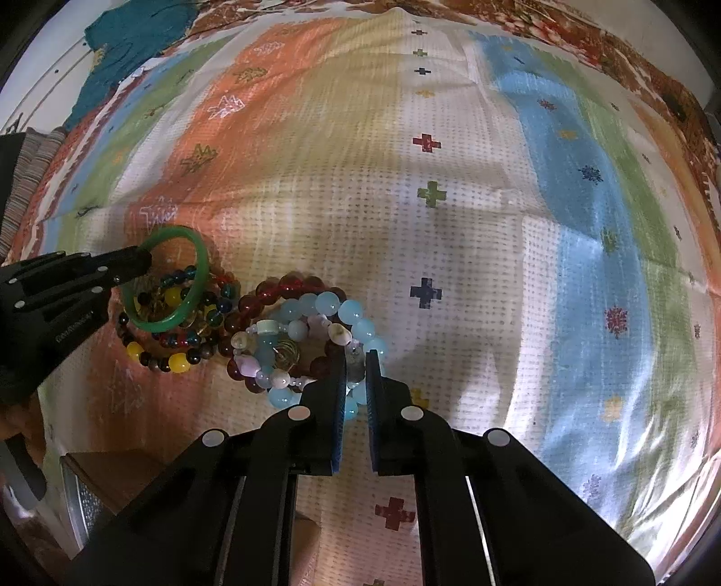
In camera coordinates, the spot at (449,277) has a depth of 140 millimeters.
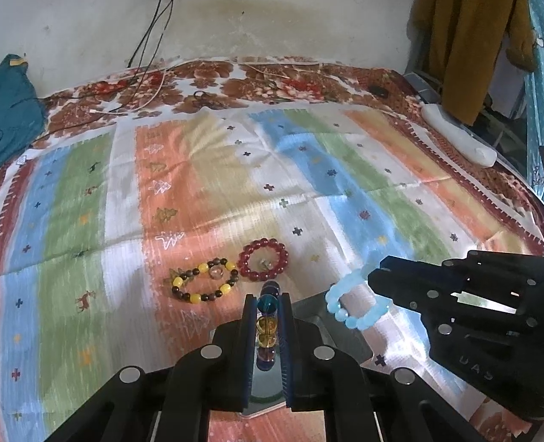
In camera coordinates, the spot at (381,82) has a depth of 1003 millimeters.
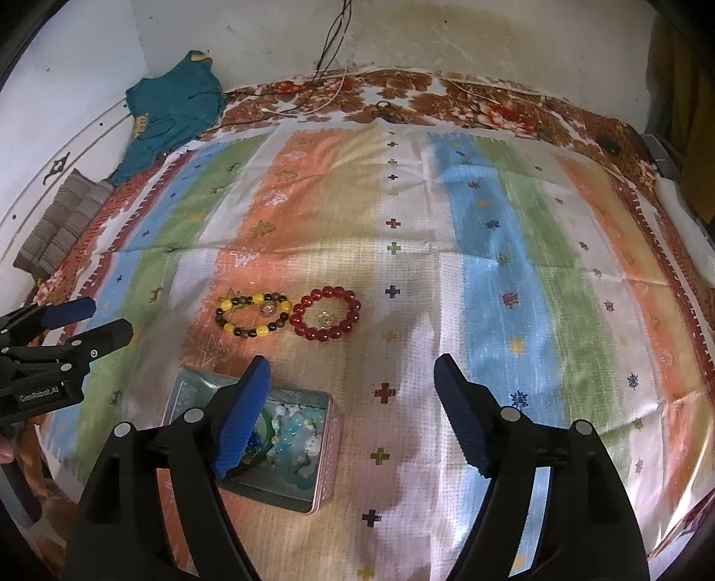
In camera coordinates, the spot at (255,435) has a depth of 220 millimeters.
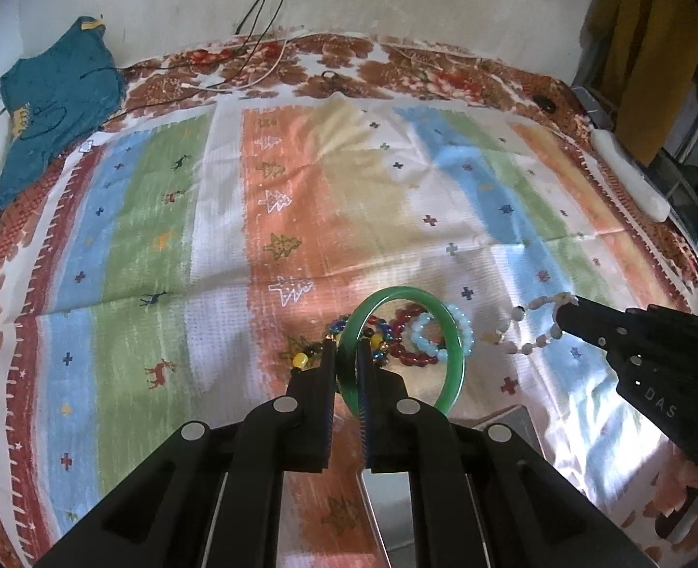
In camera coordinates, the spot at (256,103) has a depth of 487 millimeters.
